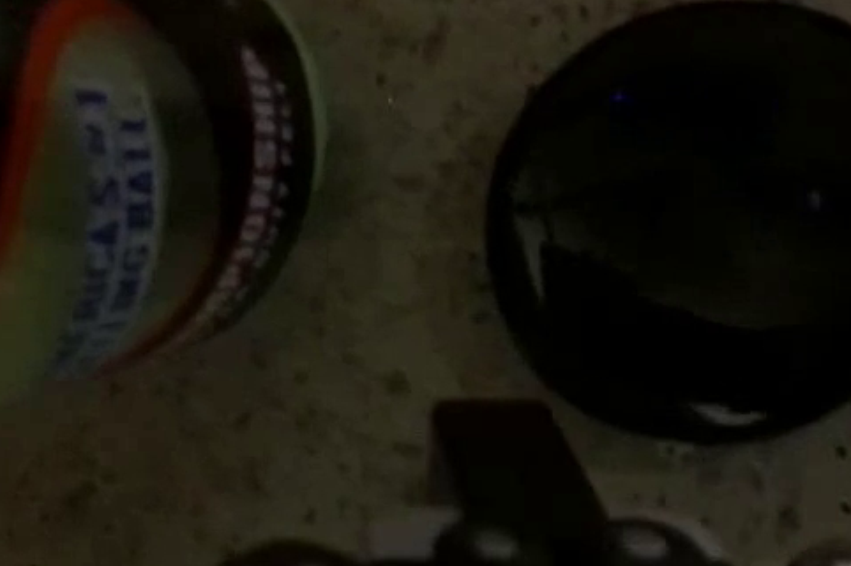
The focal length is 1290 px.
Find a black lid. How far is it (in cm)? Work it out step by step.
Pixel: (715, 208)
Endpoints: (717, 2), (717, 439)
Size in the image = 439 − 2 = 437 px
Actual size ≈ 7.5 cm
Depth = focal length × actual size / size in the image = 1290 × 7.5 / 437 = 22.1 cm
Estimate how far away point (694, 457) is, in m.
0.238
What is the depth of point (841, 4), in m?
0.220
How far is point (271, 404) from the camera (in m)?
0.269
